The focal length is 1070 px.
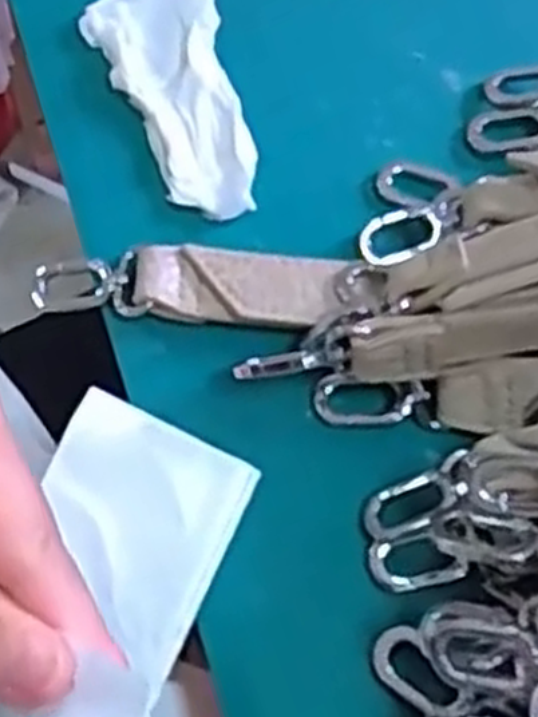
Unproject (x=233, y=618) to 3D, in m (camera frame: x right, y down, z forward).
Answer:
(-0.011, 0.075, 0.330)

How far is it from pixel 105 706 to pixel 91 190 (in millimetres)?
188

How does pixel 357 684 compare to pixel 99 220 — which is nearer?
pixel 357 684

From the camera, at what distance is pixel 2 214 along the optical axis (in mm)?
1141

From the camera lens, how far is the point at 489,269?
0.305 metres

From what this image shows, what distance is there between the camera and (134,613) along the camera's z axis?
32.6 cm

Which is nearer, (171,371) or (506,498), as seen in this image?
(506,498)

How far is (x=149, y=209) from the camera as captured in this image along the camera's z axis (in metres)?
0.358

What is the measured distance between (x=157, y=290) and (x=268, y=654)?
0.111m

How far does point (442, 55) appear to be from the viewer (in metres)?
0.386

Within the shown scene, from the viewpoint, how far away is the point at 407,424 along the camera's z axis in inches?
13.43

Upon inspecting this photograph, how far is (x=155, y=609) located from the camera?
325mm

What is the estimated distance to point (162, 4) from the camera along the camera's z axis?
0.377 meters

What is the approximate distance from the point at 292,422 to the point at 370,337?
0.046 m

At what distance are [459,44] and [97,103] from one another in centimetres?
13.4

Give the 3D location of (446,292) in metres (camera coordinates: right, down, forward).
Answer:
(0.049, -0.019, 0.309)

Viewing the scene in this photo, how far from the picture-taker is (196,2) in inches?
14.76

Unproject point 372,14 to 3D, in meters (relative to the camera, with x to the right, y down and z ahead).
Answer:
(0.039, -0.128, 0.390)

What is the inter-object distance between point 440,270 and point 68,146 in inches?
5.65

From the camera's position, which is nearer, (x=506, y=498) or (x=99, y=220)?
(x=506, y=498)

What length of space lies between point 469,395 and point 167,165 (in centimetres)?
12.2
